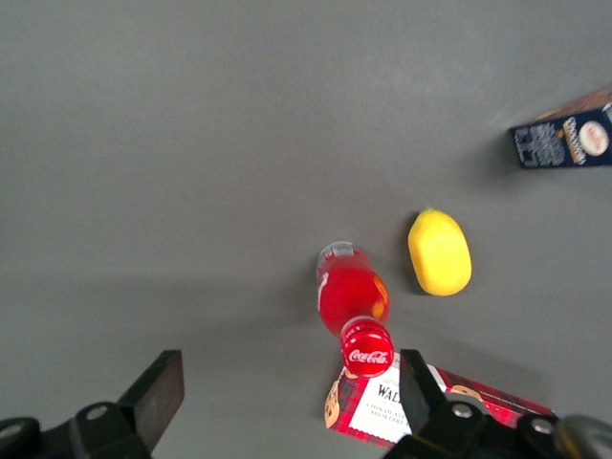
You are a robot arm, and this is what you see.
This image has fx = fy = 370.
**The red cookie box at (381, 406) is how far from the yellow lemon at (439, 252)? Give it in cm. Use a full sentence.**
The yellow lemon at (439, 252) and the red cookie box at (381, 406) sit about 16.1 cm from each other.

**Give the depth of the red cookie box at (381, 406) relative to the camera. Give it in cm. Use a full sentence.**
The camera is separated from the red cookie box at (381, 406) by 35.6 cm.

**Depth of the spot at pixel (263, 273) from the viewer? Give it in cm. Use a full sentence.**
The range from the camera to the spot at pixel (263, 273) is 37.5 cm.

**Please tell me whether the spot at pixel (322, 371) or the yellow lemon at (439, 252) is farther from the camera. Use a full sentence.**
Measured from the camera, the farther of the spot at pixel (322, 371) and the yellow lemon at (439, 252) is the spot at pixel (322, 371).

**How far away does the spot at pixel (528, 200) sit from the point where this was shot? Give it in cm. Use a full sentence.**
From the viewpoint of this photo, the spot at pixel (528, 200) is 36.8 cm away.

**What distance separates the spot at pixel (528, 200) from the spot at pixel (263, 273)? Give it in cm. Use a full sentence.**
The distance of the spot at pixel (528, 200) from the spot at pixel (263, 273) is about 27.7 cm.

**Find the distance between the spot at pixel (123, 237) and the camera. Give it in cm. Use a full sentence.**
From the lens, the spot at pixel (123, 237) is about 36.8 cm away.

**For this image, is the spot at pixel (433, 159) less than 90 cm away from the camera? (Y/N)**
Y

